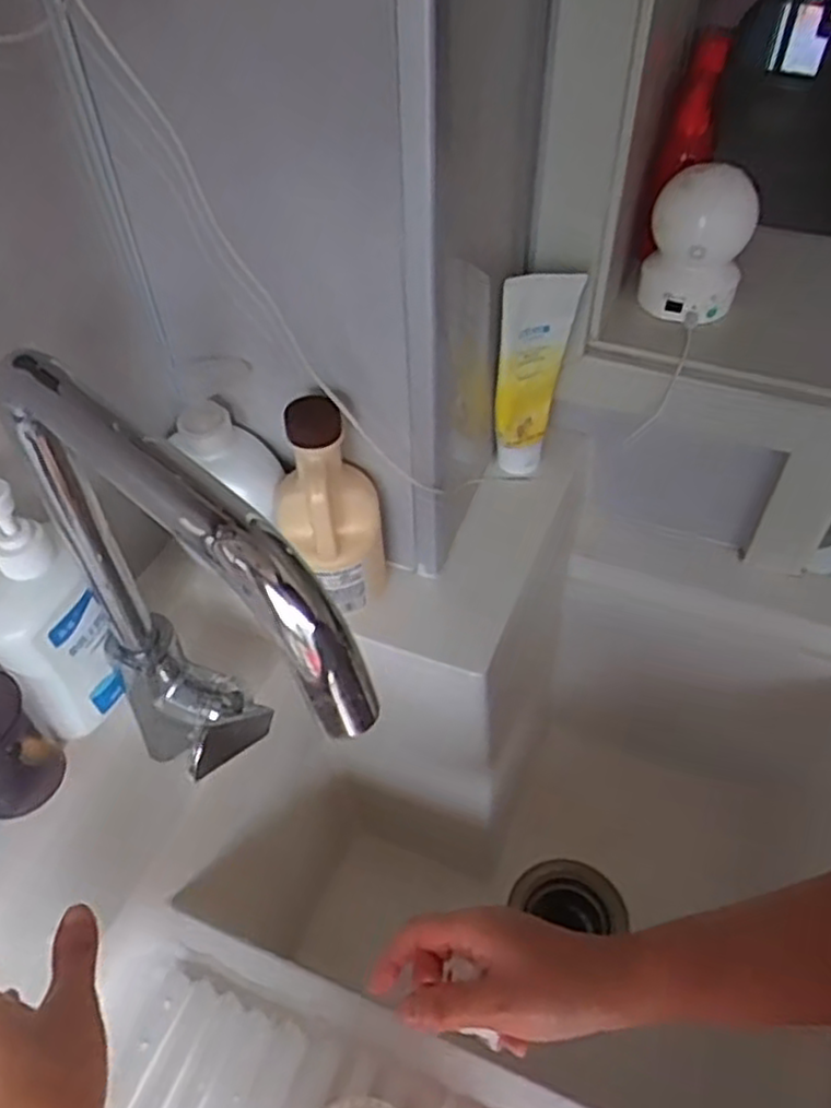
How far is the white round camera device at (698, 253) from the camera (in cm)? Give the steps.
Edges: (716, 162), (683, 323)
True size ≈ 13.3 cm
Apparent size = √((716 - 683)² + (323 - 162)²) = 164 px
Focal length ≈ 790 px
Distance = focal length · true size / apparent size = 790 · 13.3 / 164 = 64.1 cm
